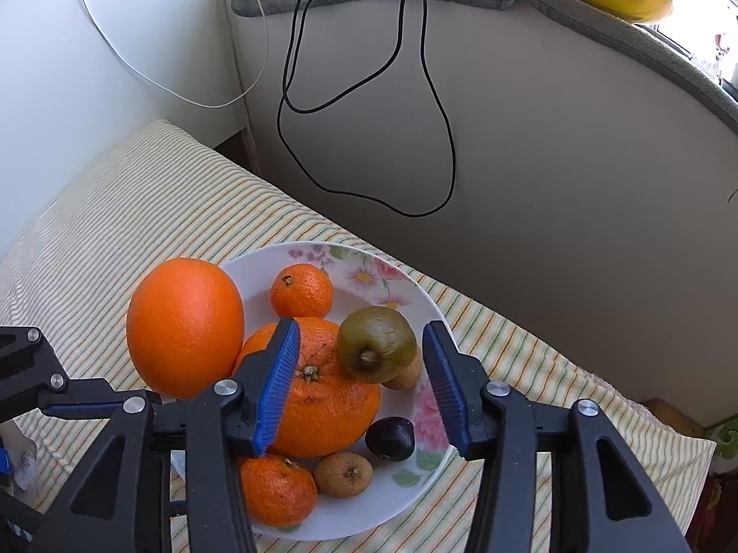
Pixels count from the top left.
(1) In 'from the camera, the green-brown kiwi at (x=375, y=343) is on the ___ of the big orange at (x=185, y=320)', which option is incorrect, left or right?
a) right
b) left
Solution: b
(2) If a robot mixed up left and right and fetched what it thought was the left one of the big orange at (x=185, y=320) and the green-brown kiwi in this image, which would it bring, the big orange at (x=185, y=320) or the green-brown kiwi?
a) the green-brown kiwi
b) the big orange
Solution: a
